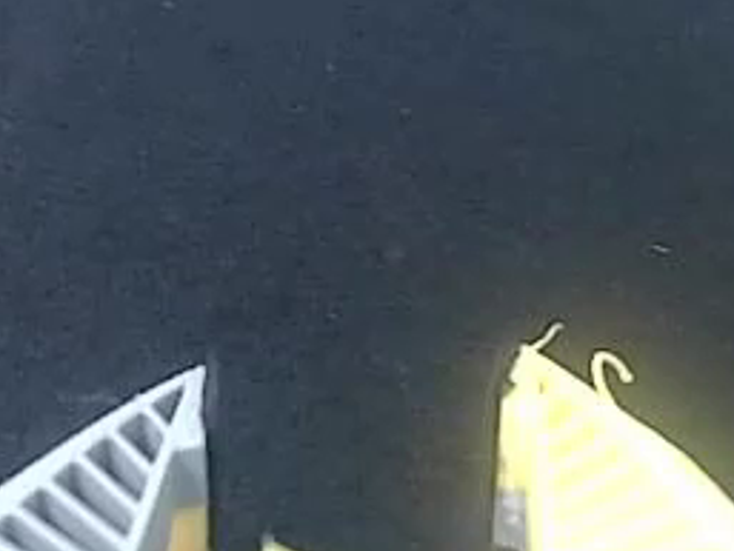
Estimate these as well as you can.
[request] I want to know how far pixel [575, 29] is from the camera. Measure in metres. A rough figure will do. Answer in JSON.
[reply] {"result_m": 0.39}
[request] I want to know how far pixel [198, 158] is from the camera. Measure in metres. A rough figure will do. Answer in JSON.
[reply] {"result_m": 0.34}
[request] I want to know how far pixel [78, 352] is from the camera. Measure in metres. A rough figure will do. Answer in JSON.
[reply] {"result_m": 0.29}
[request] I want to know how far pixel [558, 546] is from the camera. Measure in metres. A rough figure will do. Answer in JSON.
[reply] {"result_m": 0.10}
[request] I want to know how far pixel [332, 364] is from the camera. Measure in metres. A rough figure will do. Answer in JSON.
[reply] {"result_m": 0.29}
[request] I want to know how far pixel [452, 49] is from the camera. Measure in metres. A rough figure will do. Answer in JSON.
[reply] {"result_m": 0.38}
